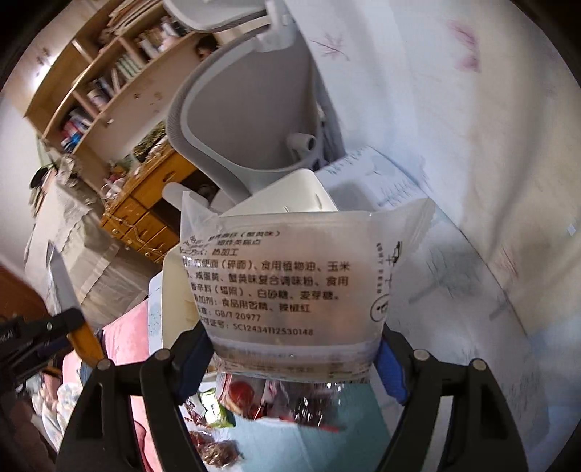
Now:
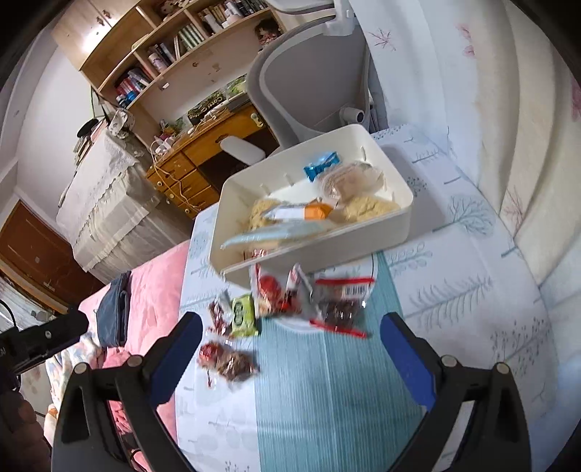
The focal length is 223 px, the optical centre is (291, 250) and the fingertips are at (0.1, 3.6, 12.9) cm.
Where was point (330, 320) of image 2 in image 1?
[301, 418]
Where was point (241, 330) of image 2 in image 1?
[216, 423]
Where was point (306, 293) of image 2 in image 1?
[280, 401]
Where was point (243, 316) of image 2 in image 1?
[216, 412]
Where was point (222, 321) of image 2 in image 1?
[196, 413]
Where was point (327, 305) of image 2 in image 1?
[295, 403]
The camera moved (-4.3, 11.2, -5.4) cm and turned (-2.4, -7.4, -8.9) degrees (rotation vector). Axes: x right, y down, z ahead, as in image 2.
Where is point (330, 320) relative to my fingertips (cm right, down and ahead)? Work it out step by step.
Match in image 1: (301, 418)
Lens distortion: too large to triangulate
Estimated depth ≈ 27.9 cm
Right of the camera ≈ 5.2 cm
Down from the camera ≈ 9.2 cm
Offset = (right, down, depth) - fingertips = (5.2, 9.2, 27.9) - (0.1, 3.6, 12.9) = (5.1, 5.6, 15.0) cm
Is that point where the fingertips would close? no
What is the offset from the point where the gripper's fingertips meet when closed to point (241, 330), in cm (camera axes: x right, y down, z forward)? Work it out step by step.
Match in image 1: (216, 423)
Lens distortion: too large to triangulate
Estimated depth ≈ 33.3 cm
Right of the camera ≈ -7.9 cm
Down from the camera ≈ 12.8 cm
Offset = (right, down, depth) - fingertips = (-7.9, 12.8, 33.3) - (0.1, 3.6, 12.9) = (-8.0, 9.2, 20.4) cm
Is that point where the fingertips would close? no
